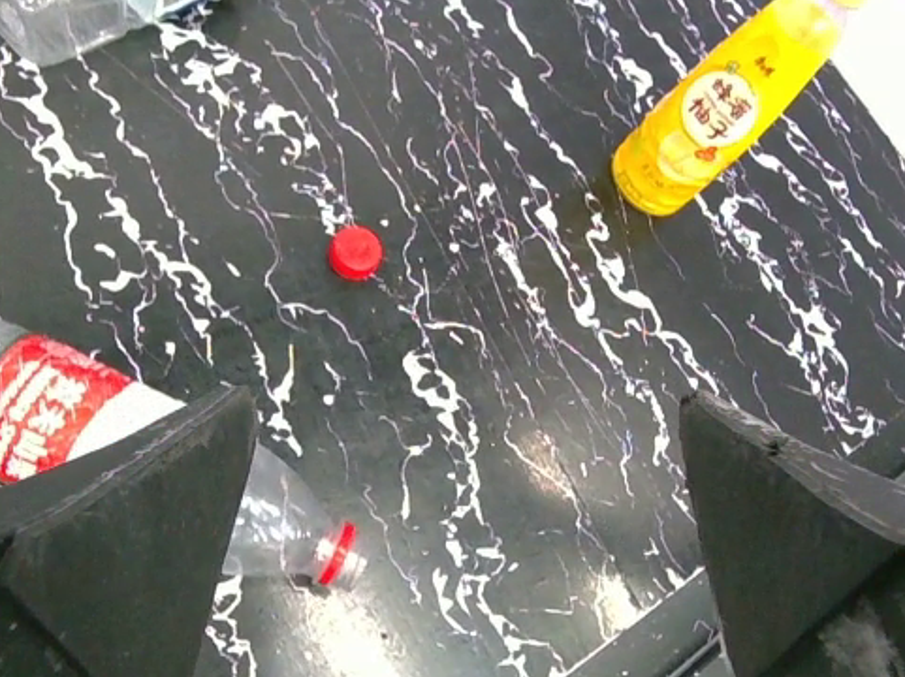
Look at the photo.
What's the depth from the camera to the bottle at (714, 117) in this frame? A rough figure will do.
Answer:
approx. 48cm
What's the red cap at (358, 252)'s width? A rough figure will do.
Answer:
approx. 3cm
